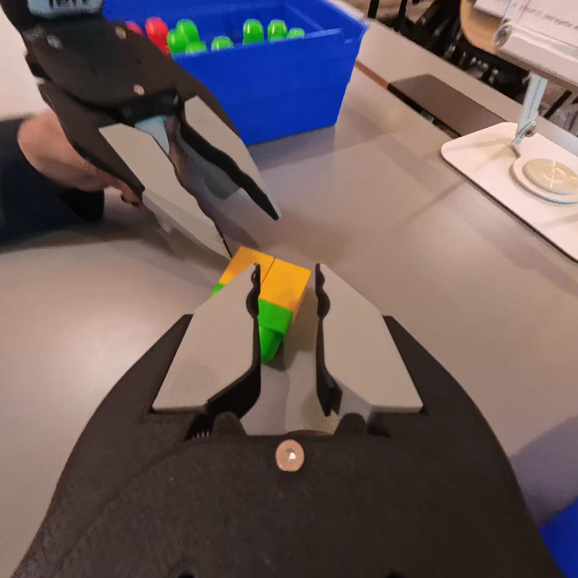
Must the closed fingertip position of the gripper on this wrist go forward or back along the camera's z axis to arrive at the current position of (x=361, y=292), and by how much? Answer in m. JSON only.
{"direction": "forward", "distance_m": 0.071}

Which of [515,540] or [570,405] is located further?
[570,405]

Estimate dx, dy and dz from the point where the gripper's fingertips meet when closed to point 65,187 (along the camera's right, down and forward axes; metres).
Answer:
(-0.204, -0.079, 0.070)

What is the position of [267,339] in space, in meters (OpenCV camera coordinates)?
(-0.015, 0.034, 0.165)

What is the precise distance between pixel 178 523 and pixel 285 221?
0.812 ft

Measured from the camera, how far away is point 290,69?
0.26 meters

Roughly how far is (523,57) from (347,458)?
32.7 cm

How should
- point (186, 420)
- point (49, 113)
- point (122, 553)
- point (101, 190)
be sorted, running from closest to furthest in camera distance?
point (122, 553)
point (186, 420)
point (49, 113)
point (101, 190)

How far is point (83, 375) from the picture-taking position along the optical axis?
0.18 metres

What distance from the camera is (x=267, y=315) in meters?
0.17

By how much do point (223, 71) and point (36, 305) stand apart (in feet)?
0.89

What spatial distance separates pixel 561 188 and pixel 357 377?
0.39m

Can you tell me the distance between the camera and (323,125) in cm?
34.3

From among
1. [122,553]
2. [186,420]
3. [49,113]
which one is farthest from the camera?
[49,113]

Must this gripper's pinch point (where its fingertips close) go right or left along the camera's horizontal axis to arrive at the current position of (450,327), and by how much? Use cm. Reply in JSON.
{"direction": "right", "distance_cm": 14.0}

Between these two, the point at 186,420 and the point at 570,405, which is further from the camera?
the point at 570,405

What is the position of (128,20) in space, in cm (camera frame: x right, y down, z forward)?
(-20.8, -34.8, 31.4)

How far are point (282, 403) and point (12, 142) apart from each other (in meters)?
0.30

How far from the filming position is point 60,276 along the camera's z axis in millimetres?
220

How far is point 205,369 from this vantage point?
72 mm

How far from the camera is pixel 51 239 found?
9.49 inches

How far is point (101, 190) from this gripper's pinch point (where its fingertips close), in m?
0.23

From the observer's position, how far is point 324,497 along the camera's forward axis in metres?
0.04

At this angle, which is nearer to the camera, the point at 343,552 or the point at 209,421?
the point at 343,552

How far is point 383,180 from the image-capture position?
298 millimetres

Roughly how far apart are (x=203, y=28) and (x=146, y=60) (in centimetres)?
29.6

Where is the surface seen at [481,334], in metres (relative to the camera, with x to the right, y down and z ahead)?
(0.165, 0.039, 0.207)
